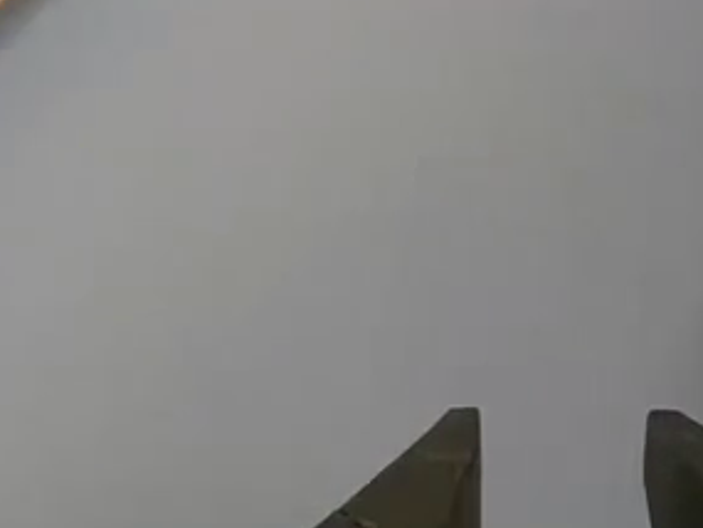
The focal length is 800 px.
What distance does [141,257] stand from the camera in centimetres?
25.5

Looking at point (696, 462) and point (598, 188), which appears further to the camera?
point (598, 188)

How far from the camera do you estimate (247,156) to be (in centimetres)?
26.8

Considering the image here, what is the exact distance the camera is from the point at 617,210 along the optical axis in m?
0.253

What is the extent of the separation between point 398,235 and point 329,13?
0.090 m

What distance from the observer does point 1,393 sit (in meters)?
0.239

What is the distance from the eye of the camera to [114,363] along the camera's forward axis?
0.241m

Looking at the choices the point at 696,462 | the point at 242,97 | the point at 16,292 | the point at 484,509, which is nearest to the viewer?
the point at 696,462

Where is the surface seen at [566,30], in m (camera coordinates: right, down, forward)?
(0.078, -0.085, 0.284)

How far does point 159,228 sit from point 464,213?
0.094m

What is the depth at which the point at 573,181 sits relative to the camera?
0.258 meters

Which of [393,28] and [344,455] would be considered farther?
[393,28]

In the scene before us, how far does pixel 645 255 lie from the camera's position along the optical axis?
0.246m

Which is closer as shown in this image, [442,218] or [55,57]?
[442,218]

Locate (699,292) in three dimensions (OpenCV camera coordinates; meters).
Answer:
(0.110, 0.009, 0.239)

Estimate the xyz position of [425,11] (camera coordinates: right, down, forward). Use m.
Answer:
(0.027, -0.090, 0.290)

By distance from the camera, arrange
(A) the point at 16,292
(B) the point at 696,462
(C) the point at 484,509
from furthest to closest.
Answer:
(A) the point at 16,292 → (C) the point at 484,509 → (B) the point at 696,462

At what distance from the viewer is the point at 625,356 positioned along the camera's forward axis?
0.760 feet

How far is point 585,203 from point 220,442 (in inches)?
5.29

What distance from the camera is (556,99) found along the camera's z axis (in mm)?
272

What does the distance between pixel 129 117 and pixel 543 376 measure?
0.514ft

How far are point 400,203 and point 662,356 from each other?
0.312ft

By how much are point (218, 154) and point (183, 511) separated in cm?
11.2
